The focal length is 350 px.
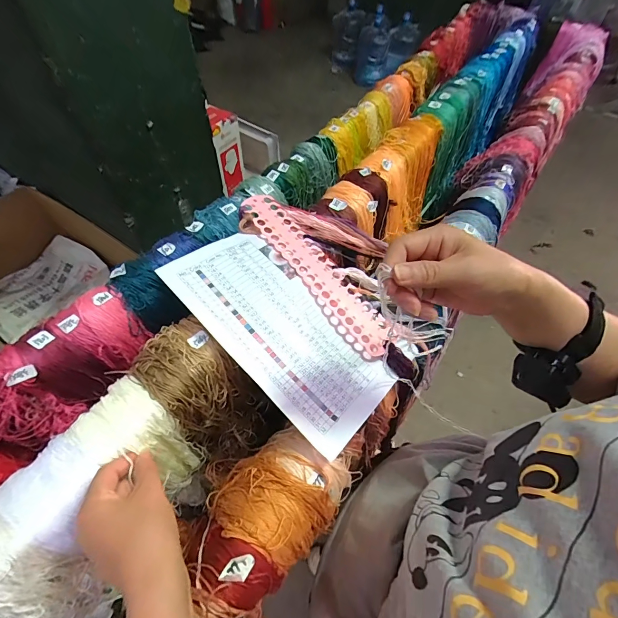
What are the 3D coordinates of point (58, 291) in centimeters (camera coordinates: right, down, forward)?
(-104.1, -7.2, 146.3)

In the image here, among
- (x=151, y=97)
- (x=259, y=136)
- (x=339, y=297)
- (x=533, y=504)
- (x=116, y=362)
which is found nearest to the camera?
(x=533, y=504)

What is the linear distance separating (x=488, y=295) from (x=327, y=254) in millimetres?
281

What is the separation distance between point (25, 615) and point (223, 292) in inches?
13.69

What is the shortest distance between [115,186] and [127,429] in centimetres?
89.4

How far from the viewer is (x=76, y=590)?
0.359 m

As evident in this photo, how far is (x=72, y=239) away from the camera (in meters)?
1.514

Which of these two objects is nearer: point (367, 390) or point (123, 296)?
point (367, 390)

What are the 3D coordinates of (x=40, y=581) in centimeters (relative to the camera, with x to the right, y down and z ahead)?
(-24.3, 24.6, 31.8)

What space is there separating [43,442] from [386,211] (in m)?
0.666

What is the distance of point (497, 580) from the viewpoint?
0.186 meters

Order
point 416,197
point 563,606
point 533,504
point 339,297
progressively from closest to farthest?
point 563,606 < point 533,504 < point 339,297 < point 416,197

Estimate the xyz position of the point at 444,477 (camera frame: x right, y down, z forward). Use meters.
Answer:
(0.126, 0.157, 0.328)

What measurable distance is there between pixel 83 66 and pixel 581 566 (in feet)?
3.639

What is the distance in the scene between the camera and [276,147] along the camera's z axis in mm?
1632

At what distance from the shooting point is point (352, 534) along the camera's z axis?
40.4cm

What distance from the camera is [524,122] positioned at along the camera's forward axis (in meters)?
0.998

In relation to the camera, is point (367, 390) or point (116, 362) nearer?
point (367, 390)

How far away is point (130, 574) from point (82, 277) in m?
1.465

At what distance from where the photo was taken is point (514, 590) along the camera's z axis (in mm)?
176

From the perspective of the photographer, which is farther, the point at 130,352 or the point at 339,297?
the point at 130,352

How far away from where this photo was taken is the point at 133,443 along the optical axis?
35.3 cm

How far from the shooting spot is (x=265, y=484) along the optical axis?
0.363m
